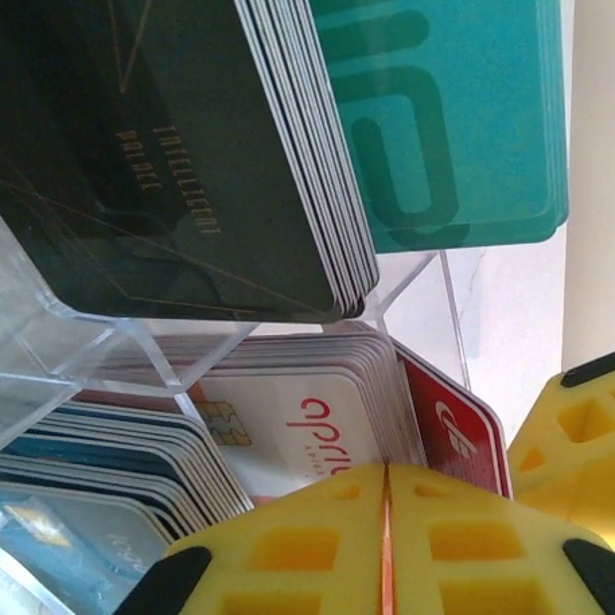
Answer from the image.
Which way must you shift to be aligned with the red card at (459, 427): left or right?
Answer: right
